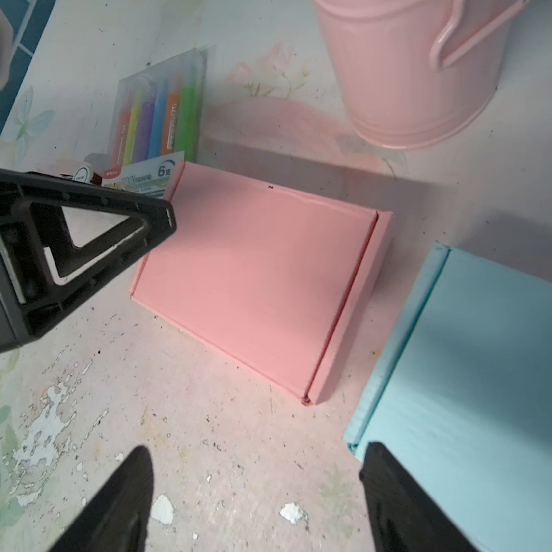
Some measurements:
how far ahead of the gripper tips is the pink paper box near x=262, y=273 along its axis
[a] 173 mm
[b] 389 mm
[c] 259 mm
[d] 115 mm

[d]

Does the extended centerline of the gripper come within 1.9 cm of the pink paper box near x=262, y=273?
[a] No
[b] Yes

[b]

